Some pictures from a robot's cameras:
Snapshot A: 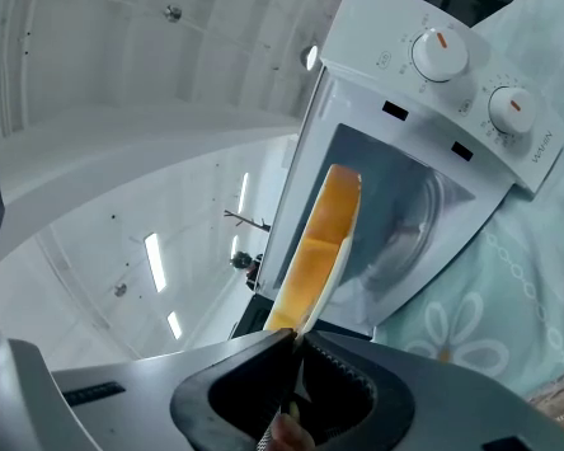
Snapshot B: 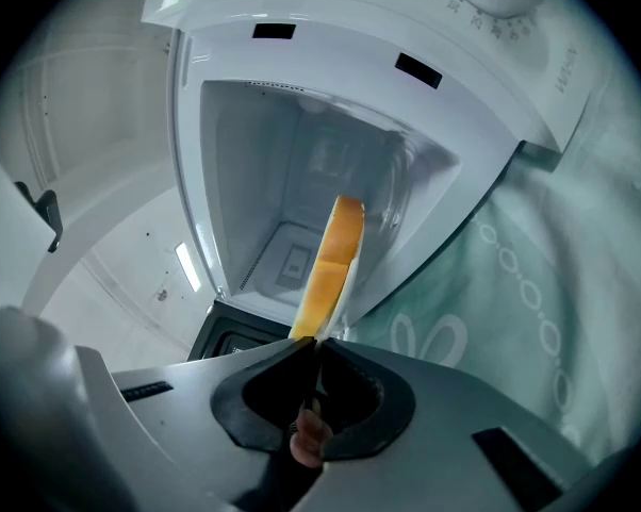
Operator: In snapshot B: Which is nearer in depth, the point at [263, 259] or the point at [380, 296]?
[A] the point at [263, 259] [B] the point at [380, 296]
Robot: [B] the point at [380, 296]
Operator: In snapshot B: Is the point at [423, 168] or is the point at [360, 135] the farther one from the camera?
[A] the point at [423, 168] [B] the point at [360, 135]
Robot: [B] the point at [360, 135]
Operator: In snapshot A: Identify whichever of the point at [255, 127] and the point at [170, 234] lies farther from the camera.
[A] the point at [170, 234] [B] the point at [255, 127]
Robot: [A] the point at [170, 234]
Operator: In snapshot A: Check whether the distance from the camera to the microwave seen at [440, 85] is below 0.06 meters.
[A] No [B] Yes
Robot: [A] No
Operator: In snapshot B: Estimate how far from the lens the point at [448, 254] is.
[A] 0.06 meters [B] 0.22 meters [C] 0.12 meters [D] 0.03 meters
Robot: [C] 0.12 meters
